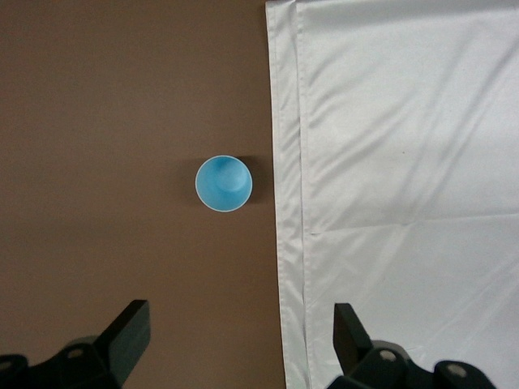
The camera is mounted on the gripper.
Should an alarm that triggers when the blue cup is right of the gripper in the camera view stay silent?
Yes

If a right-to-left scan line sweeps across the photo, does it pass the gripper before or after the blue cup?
Before

